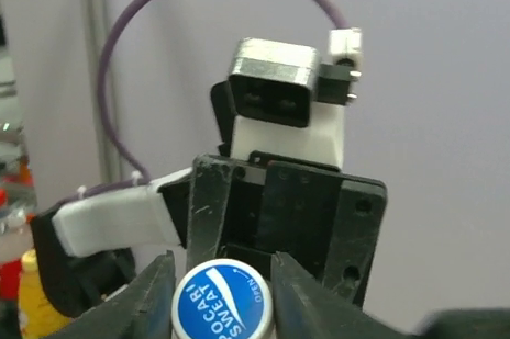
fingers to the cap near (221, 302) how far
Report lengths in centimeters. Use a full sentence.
The Euclidean distance from the gripper fingertips to the cap near (221, 302) is 2.8 cm.

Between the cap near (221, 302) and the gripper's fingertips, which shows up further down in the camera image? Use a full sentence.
The cap near (221, 302) is further down in the camera image.

